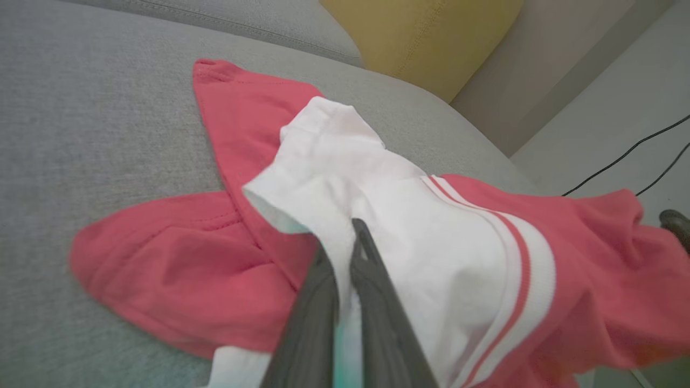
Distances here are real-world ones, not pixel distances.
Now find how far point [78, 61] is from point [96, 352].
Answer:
15.6 centimetres
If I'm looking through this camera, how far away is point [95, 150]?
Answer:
11.0 centimetres
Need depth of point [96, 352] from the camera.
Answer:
7.5 centimetres
